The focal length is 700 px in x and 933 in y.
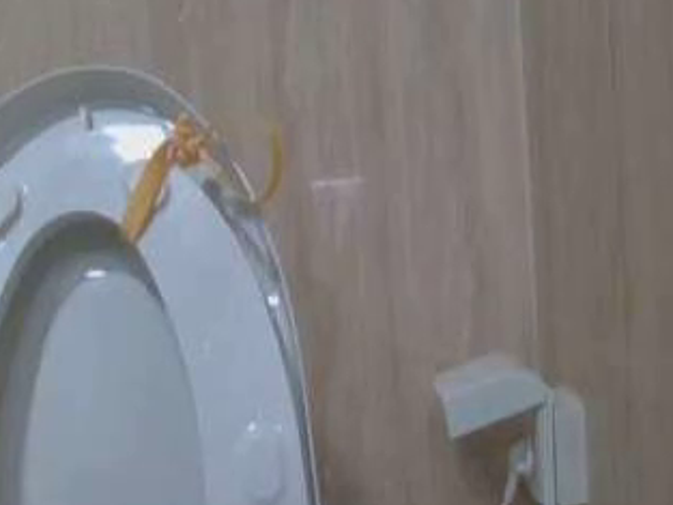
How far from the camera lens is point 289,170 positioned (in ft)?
2.931

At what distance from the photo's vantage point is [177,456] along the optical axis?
0.603 metres

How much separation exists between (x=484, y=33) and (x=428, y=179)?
0.157m

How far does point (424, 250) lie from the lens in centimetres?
88.9

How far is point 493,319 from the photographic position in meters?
0.883

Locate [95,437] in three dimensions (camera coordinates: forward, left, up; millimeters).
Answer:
(612, 215, -124)

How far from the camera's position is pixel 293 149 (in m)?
0.894

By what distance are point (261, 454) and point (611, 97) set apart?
1.450ft

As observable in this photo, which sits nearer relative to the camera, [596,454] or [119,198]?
[119,198]

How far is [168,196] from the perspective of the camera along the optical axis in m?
0.604

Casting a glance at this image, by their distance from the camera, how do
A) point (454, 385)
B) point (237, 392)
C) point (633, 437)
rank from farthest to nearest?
point (454, 385), point (633, 437), point (237, 392)

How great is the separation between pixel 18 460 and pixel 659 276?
0.585 meters

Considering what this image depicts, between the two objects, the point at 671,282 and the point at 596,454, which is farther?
the point at 596,454

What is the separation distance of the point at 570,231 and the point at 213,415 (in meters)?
0.478

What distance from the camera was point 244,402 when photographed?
0.555m

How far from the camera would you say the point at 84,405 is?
24.26 inches

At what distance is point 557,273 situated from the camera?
2.836 ft

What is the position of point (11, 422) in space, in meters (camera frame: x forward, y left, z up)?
(0.599, 0.284, -0.111)

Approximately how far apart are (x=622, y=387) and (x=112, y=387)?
502 millimetres

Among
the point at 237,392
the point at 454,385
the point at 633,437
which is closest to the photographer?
the point at 237,392

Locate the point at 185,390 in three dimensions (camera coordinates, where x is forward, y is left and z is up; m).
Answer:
(0.608, 0.133, -0.091)

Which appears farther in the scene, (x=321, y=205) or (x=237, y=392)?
(x=321, y=205)

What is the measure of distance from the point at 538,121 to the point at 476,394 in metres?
0.287
